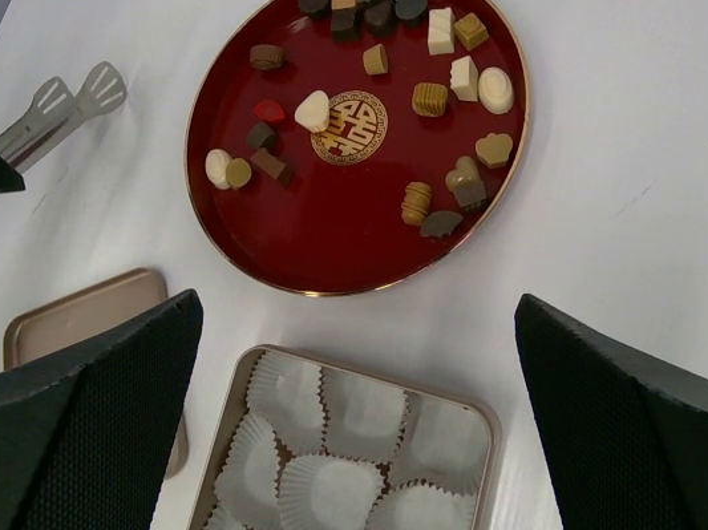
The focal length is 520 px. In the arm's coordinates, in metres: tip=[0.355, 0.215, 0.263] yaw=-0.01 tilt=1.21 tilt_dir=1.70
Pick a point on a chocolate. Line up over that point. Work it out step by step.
Chocolate: pixel (412, 7)
Where the gripper would land: (473, 366)
Error right in the picture: about -0.033 m
Error up in the picture: about 0.303 m
Picture right, in the arm's axes = (cos(yaw), sin(yaw)) = (cos(-0.01), sin(-0.01)) = (1.000, -0.010)
Picture up, in the arm's axes = (-sin(yaw), cos(yaw)) = (0.010, 1.000)
Move = error right * picture right + error up * picture up = -0.033 * (1.000, -0.010) + 0.303 * (0.010, 1.000) = (-0.030, 0.303) m
New position = tip + move = (0.355, 0.215) + (-0.030, 0.303) = (0.325, 0.518) m
Distance to move = sqrt((-0.030)^2 + 0.303^2) = 0.304 m
Lined up to begin with (within 0.02 m)? 0.304 >= 0.02, so no
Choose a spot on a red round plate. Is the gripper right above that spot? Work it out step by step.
Red round plate: pixel (320, 235)
Where the gripper would land: (473, 366)
Error right in the picture: about -0.117 m
Error up in the picture: about 0.105 m
Picture right, in the arm's axes = (cos(yaw), sin(yaw)) = (cos(-0.01), sin(-0.01)) = (1.000, -0.010)
Picture up, in the arm's axes = (-sin(yaw), cos(yaw)) = (0.010, 1.000)
Move = error right * picture right + error up * picture up = -0.117 * (1.000, -0.010) + 0.105 * (0.010, 1.000) = (-0.116, 0.106) m
New position = tip + move = (0.355, 0.215) + (-0.116, 0.106) = (0.239, 0.321) m
Distance to move = sqrt((-0.116)^2 + 0.106^2) = 0.157 m
Lined up (within 0.02 m)? 0.157 >= 0.02, so no
